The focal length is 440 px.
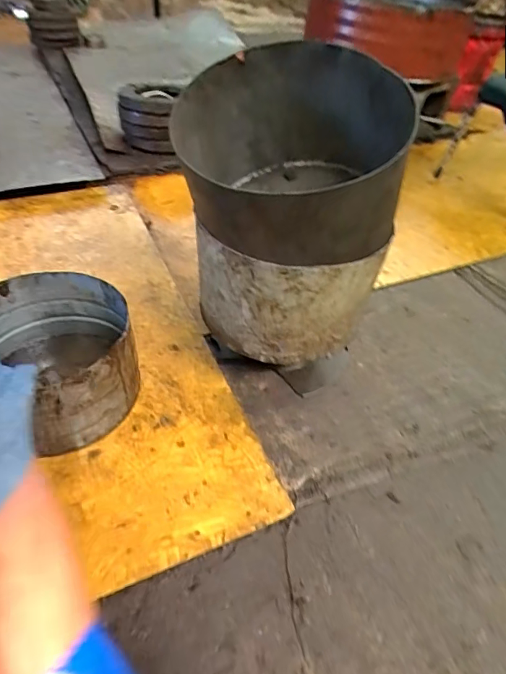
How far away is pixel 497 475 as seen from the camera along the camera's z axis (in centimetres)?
67.9

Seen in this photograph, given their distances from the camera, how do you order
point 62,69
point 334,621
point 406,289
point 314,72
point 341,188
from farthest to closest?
point 62,69 → point 406,289 → point 314,72 → point 334,621 → point 341,188

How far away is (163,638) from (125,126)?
4.402 feet

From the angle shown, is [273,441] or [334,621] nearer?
[334,621]

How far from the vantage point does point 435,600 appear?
0.55 m

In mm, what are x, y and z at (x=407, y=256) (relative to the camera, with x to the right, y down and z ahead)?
(388, -200, 1107)

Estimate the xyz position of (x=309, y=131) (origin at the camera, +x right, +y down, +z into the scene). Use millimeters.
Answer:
(88, -321, 691)

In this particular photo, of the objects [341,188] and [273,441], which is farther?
[273,441]

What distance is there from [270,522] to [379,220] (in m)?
0.41

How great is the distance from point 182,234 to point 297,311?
25.05 inches

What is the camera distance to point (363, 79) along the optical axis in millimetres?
617

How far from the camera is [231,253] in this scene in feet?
1.84

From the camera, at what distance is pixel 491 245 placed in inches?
48.09

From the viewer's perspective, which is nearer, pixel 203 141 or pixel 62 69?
pixel 203 141

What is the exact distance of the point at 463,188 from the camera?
4.776 feet

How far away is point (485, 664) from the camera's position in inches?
19.86

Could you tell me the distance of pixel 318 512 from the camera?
2.032 ft

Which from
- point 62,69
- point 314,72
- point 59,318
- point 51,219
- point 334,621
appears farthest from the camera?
point 62,69

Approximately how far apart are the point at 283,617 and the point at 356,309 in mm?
405

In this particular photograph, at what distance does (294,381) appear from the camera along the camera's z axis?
0.78 meters

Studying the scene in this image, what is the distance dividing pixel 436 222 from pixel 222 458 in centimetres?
96.8

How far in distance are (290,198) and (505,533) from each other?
0.55 meters

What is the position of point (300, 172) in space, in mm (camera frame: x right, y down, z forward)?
(76, -264, 711)
